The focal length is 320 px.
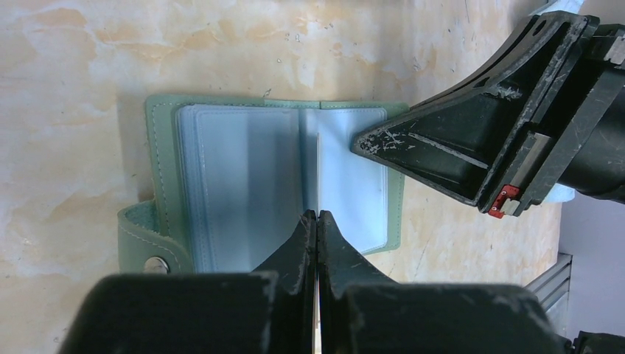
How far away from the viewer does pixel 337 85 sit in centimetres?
20.2

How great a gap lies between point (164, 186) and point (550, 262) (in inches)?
24.57

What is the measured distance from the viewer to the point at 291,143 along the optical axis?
0.181m

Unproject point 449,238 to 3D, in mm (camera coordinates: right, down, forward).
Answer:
(129, 60, 310)

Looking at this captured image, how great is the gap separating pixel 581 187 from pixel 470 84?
82 millimetres

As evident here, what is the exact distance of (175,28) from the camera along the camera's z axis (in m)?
0.140

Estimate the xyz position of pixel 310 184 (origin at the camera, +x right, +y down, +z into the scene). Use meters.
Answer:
(-0.004, 0.004, 0.188)

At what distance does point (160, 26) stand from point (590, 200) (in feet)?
2.406

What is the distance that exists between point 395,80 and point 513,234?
306mm

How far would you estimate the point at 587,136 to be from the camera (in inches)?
5.58

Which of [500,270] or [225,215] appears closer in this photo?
[225,215]

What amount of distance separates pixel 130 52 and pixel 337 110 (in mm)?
111

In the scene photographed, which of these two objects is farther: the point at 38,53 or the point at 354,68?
the point at 354,68

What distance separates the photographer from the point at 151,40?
13.5cm

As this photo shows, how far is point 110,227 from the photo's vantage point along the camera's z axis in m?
0.131

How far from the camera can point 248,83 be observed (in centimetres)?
16.4

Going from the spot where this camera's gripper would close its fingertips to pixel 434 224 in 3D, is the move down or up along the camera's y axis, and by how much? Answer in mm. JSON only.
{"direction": "down", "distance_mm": 24}

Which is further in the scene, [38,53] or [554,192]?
[554,192]

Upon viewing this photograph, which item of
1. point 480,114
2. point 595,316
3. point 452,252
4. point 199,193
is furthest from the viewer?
point 595,316

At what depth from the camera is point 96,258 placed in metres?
0.129

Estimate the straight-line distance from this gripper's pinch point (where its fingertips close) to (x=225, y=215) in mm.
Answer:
47

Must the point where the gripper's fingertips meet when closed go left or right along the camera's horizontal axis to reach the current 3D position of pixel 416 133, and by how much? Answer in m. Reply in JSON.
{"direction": "right", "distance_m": 0.058}

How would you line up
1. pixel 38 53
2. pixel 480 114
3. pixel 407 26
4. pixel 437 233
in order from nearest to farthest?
pixel 38 53 → pixel 480 114 → pixel 407 26 → pixel 437 233

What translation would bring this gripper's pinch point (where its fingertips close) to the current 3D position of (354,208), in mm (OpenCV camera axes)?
(23, 1, 56)

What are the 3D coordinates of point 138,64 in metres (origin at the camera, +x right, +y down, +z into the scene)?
(-0.075, -0.047, 0.132)

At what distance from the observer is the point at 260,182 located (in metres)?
0.170

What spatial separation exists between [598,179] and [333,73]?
154 millimetres
